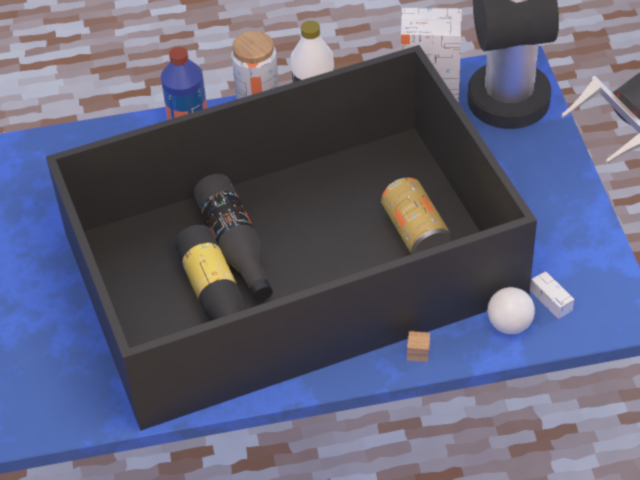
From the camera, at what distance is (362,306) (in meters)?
2.051

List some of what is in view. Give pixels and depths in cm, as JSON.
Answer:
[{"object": "bottle", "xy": [233, 231], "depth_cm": 221.2}, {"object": "can", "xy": [414, 215], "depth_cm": 221.5}]

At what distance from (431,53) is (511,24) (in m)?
0.146

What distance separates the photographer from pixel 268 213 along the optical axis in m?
2.316

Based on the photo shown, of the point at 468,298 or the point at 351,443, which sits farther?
the point at 351,443

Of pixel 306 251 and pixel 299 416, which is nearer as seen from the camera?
pixel 299 416

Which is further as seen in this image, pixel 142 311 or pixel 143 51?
pixel 143 51

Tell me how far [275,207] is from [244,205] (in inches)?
1.94

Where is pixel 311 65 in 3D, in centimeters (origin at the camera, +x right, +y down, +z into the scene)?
(-1.3, -27.2, 231.6)

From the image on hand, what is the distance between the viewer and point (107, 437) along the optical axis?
2.057 metres

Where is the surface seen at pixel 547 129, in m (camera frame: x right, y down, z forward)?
(0.370, -0.180, 2.417)

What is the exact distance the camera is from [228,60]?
367.0 cm

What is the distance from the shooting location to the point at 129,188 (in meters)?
2.278

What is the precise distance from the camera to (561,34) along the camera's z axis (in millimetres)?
3683

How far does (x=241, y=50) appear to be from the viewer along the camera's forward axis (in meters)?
2.368

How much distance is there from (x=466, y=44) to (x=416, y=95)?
53.15 inches

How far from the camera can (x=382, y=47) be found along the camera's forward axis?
3679mm

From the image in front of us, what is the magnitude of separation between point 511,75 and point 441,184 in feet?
0.687
